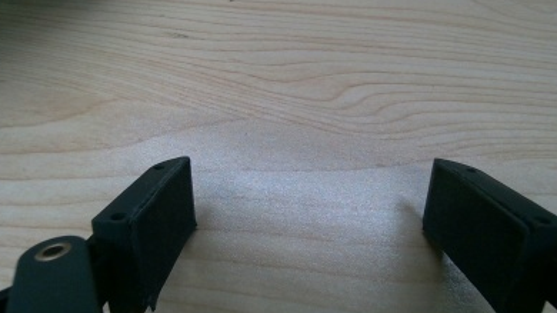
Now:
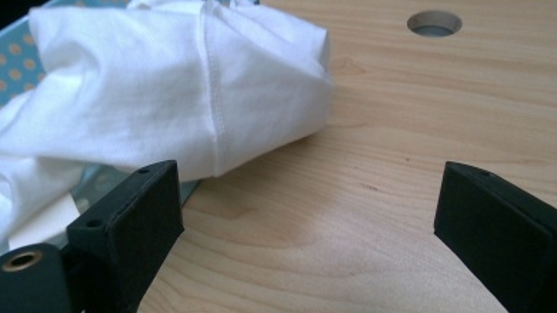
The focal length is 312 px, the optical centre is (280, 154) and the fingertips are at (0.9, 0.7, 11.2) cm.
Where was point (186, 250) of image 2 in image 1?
out of view
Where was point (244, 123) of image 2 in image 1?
out of view
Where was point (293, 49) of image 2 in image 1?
out of view
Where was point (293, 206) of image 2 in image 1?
[63, 70]
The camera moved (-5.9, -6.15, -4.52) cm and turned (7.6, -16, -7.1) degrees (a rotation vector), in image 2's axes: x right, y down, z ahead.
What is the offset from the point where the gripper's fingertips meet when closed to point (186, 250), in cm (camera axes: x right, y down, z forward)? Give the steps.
Same point in image 1: out of view, so can't triangulate
Depth by eye ~ 20.0 cm
Right of the camera = (x - centre x) * depth / focal length = (186 - 280) * 20.0 / 312 = -6.0 cm
Down from the camera = (y - centre y) * depth / focal length = (250 - 154) * 20.0 / 312 = 6.2 cm
From the fingertips = (right, down, depth) - fingertips = (-6.0, 6.2, 20.0) - (0.9, 0.7, 11.2) = (-6.9, 5.5, 8.8) cm
Is that point where the fingertips would close? no
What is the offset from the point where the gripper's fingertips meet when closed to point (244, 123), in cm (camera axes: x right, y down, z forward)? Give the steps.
Same point in image 1: out of view, so can't triangulate
Depth by eye ~ 15.7 cm
Right of the camera = (x - centre x) * depth / focal length = (244 - 280) * 15.7 / 312 = -1.8 cm
Down from the camera = (y - centre y) * depth / focal length = (123 - 154) * 15.7 / 312 = -1.6 cm
From the fingertips = (right, down, depth) - fingertips = (-1.8, -1.6, 15.7) - (0.9, 0.7, 11.2) = (-2.7, -2.3, 4.5) cm
Is that point where the fingertips would close? no
